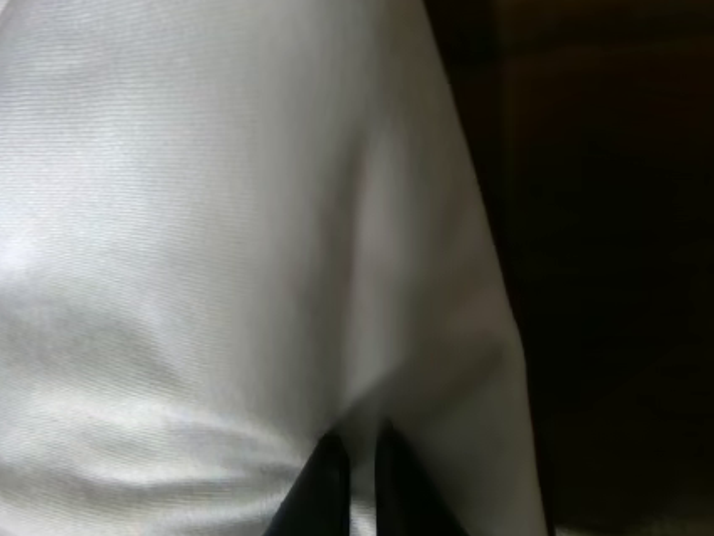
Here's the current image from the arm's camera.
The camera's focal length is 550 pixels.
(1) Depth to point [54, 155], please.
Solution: 4.0 in
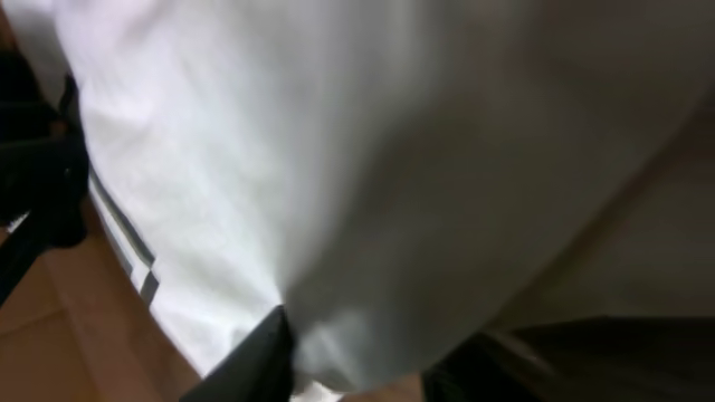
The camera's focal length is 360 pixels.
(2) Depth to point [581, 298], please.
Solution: 2.7 in
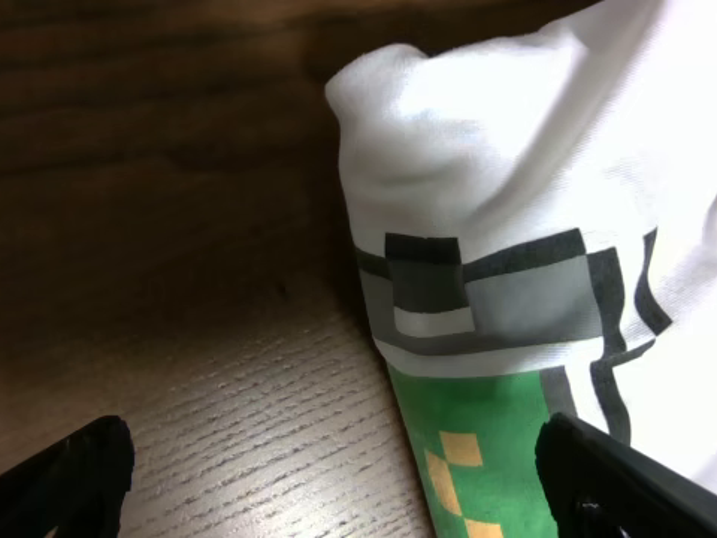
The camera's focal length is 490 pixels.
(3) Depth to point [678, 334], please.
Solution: 6.4 in
